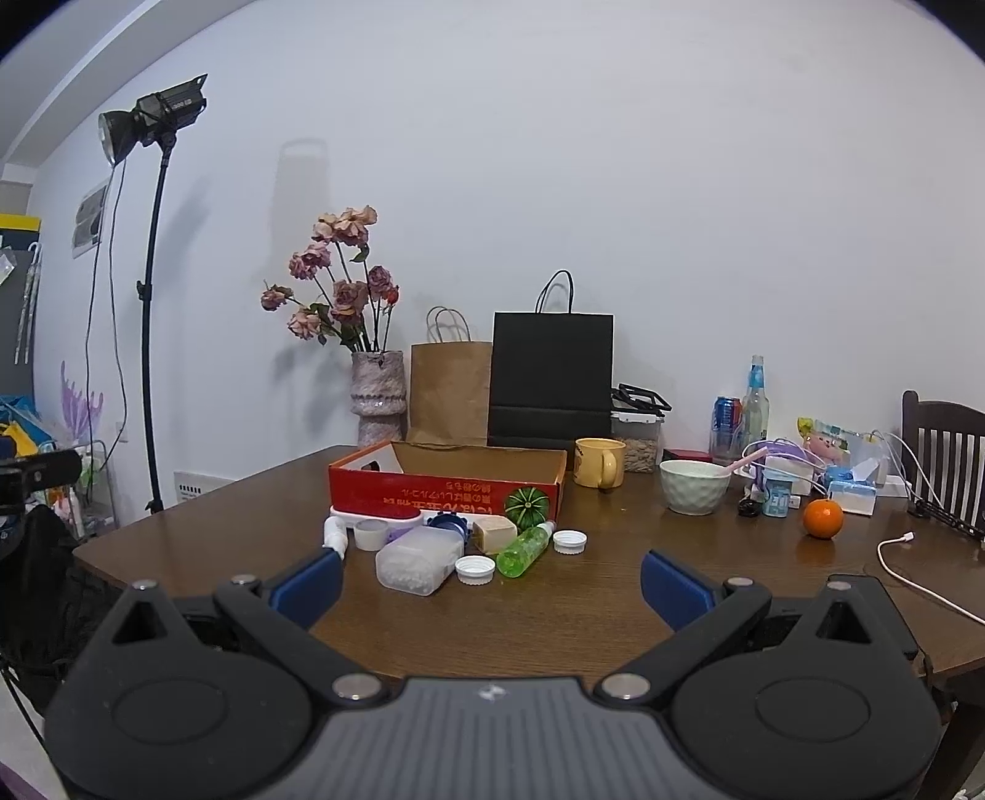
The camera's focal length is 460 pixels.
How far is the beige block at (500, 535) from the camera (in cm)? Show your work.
Physical span ~ 5.2 cm
Edges: (473, 535), (517, 535)
Apparent span = 517 - 473 = 44 px
Distance = focal length * physical span / apparent span = 460 * 5.2 / 44 = 54.4 cm
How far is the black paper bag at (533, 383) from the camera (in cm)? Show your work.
Physical span ~ 25.9 cm
Edges: (489, 381), (612, 388)
Apparent span = sqrt((612 - 489)**2 + (388 - 381)**2) = 123 px
Distance = focal length * physical span / apparent span = 460 * 25.9 / 123 = 96.9 cm
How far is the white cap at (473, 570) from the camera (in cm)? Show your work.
Physical span ~ 4.0 cm
Edges: (455, 570), (495, 570)
Apparent span = 495 - 455 = 40 px
Distance = focal length * physical span / apparent span = 460 * 4.0 / 40 = 46.0 cm
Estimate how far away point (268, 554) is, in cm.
49.4
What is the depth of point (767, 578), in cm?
44.8
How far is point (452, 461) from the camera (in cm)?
84.8
